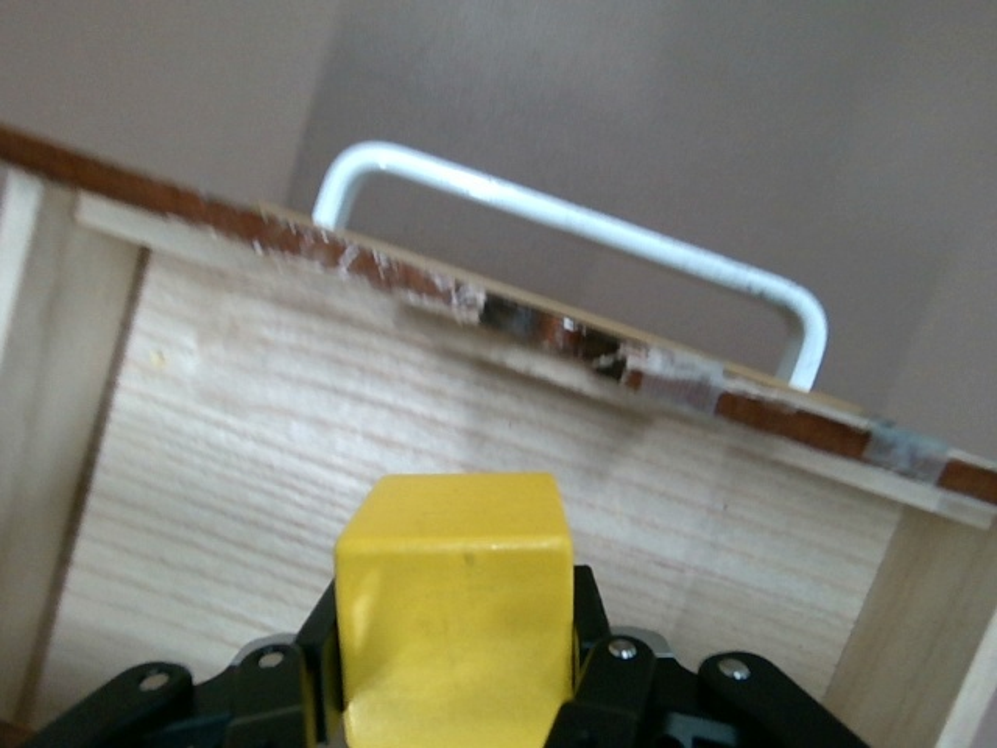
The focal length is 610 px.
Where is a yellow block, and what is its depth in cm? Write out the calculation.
Location: (455, 591)
Opposite edges: (338, 610), (570, 610)
Span in pixels = 570 − 338 = 232 px
Actual span ≈ 4.7 cm
Distance = focal length × actual span ÷ span in pixels = 610 × 4.7 ÷ 232 = 12.4 cm
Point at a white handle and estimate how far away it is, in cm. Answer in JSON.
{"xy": [365, 159], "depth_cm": 18.4}
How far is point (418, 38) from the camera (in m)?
0.31
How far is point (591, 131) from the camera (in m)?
0.32
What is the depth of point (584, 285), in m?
0.33
